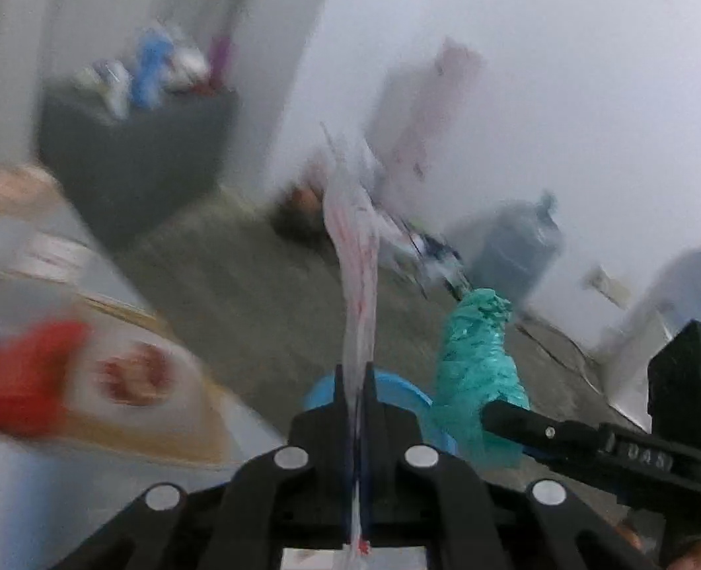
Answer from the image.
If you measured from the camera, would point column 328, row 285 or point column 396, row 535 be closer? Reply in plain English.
Closer: point column 396, row 535
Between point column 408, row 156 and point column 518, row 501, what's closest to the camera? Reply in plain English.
Point column 518, row 501, by the look of it.
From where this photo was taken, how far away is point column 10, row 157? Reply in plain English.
0.726 m from the camera.
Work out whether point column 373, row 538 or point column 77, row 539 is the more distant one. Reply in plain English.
I think point column 77, row 539.
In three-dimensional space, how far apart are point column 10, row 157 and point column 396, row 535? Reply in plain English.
Roughly 1.156 m in a straight line.
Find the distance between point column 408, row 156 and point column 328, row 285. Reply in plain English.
Somewhere around 0.611 m.
